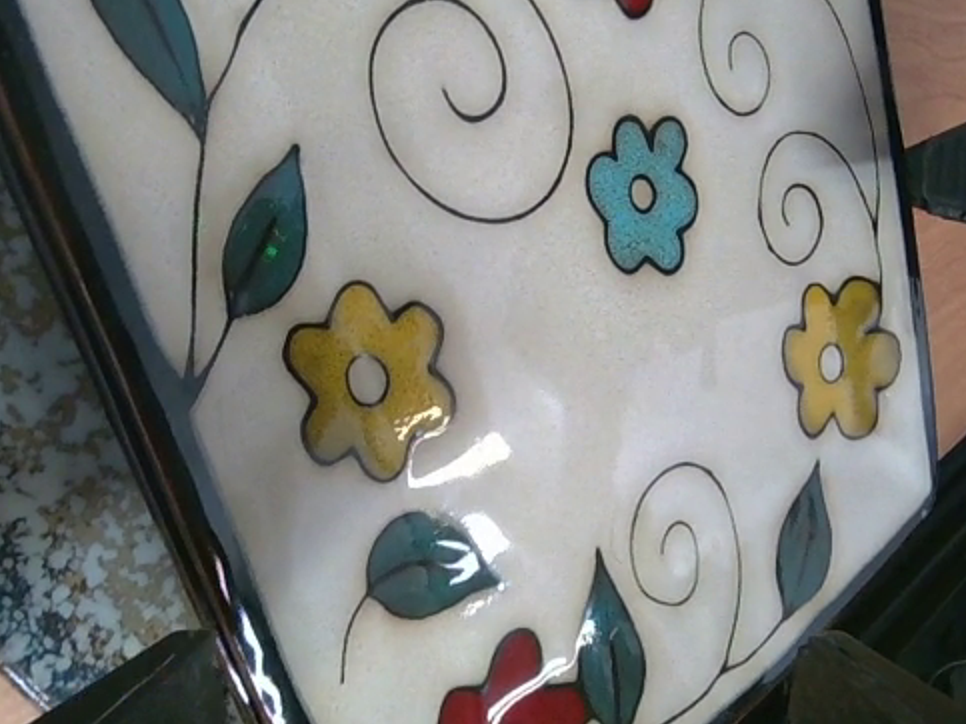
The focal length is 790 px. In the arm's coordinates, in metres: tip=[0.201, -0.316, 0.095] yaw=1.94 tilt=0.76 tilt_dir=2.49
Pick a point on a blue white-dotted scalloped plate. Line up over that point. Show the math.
Blue white-dotted scalloped plate: at (5, 477)
Spot straight below the gripper: (343, 597)
Gap right in the picture ≈ -0.045 m
Gap up in the picture ≈ 0.023 m
Picture right, in the arm's axes = (cos(yaw), sin(yaw)) = (cos(1.94), sin(1.94)) = (-0.361, 0.933)
Picture up, in the arm's axes = (-sin(yaw), cos(yaw)) = (-0.933, -0.361)
Move = gap right · picture right + gap up · picture up = -0.045 · (-0.361, 0.933) + 0.023 · (-0.933, -0.361) = (-0.005, -0.050) m
New position = tip + move = (0.201, -0.316) + (-0.005, -0.050) = (0.196, -0.366) m
Distance to move = √((-0.005)² + (-0.050)²) = 0.050 m
Already lined up (within 0.02 m)? 0.050 ≥ 0.02, so no
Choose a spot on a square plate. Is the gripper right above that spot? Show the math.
Square plate: at (475, 245)
Spot straight below the gripper: (343, 597)
Gap right in the picture ≈ 0.032 m
Gap up in the picture ≈ 0.061 m
Picture right, in the arm's axes = (cos(yaw), sin(yaw)) = (cos(1.94), sin(1.94)) = (-0.361, 0.933)
Picture up, in the arm's axes = (-sin(yaw), cos(yaw)) = (-0.933, -0.361)
Move = gap right · picture right + gap up · picture up = 0.032 · (-0.361, 0.933) + 0.061 · (-0.933, -0.361) = (-0.068, 0.008) m
New position = tip + move = (0.201, -0.316) + (-0.068, 0.008) = (0.133, -0.308) m
Distance to move = √((-0.068)² + 0.008²) = 0.068 m
Lined up (within 0.02 m)? 0.068 ≥ 0.02, so no
